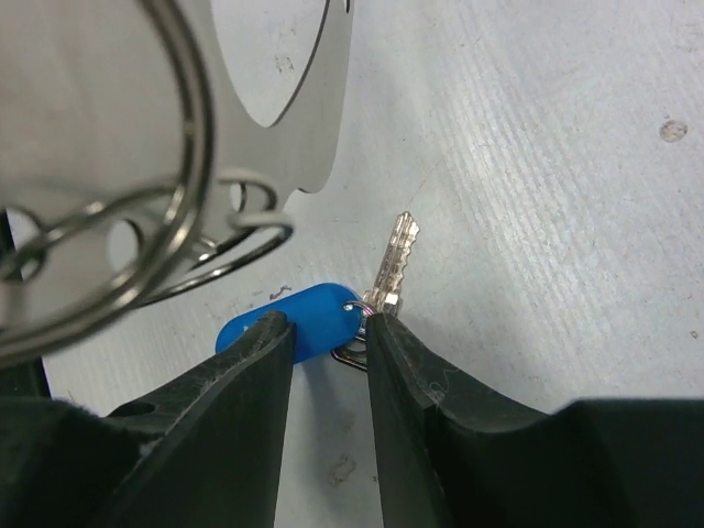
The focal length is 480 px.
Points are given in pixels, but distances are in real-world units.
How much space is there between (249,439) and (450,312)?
8.4 cm

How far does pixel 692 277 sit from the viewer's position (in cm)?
13.6

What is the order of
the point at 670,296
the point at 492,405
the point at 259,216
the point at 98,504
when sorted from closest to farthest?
the point at 98,504
the point at 492,405
the point at 670,296
the point at 259,216

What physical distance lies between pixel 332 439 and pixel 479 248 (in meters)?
0.079

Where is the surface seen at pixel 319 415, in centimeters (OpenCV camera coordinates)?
(-1.1, 5.1, 16.0)

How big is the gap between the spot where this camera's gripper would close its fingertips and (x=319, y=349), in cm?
1.1

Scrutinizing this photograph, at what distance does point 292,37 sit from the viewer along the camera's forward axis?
17.3cm

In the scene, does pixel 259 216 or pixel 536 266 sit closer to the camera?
pixel 536 266

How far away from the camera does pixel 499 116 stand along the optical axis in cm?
15.2

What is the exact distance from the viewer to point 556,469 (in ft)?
0.112

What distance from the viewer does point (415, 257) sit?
156mm

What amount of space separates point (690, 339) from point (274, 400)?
0.116m

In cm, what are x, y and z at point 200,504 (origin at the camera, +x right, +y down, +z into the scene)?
(-2.0, 3.1, 6.1)

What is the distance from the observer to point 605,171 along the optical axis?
0.471ft

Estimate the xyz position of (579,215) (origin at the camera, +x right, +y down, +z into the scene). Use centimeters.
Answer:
(6.8, -1.5, 14.5)

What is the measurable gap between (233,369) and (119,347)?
4.38 inches

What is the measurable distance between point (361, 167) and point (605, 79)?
79 millimetres

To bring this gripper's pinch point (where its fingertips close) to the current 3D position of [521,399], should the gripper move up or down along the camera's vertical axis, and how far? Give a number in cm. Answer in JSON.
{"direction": "down", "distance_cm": 2.3}

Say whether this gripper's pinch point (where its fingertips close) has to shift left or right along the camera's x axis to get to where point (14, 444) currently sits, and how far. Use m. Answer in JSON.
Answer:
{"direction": "left", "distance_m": 0.016}

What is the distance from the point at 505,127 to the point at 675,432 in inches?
5.24

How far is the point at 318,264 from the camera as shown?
0.164m

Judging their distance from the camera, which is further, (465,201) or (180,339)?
(180,339)

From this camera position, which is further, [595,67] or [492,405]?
[595,67]

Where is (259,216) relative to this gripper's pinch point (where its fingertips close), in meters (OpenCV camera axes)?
(-0.026, -0.035, 0.021)

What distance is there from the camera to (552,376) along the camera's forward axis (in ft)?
0.470

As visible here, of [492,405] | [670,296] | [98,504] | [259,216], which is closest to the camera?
[98,504]

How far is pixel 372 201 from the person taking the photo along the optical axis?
0.528ft
